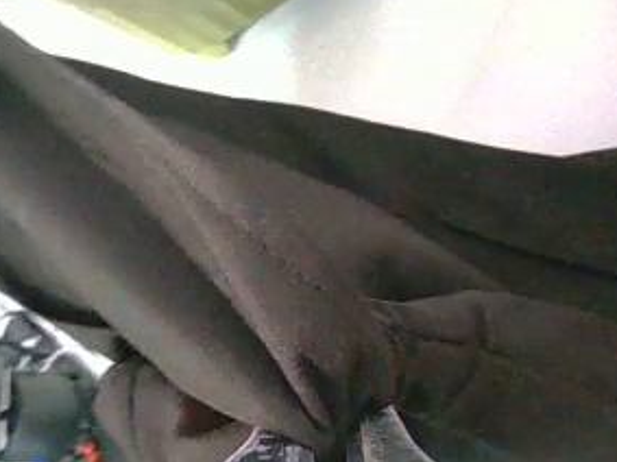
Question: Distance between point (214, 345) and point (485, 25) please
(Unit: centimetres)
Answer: 39.4 cm.

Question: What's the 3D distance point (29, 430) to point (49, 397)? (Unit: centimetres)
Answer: 2.6 cm.

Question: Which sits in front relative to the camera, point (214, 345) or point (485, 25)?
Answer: Point (214, 345).

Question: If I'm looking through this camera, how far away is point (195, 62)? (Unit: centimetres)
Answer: 61.5 cm.

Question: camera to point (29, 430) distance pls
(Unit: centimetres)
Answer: 53.5 cm.

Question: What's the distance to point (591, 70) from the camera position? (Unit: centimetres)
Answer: 44.4 cm.

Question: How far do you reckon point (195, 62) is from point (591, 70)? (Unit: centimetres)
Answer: 28.7 cm.

